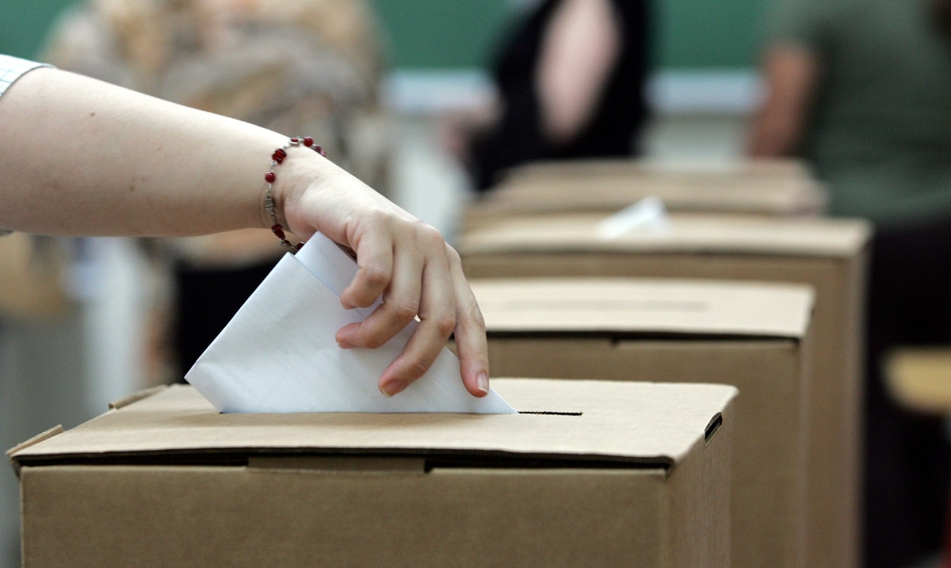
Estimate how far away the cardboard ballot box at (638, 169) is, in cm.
406.5
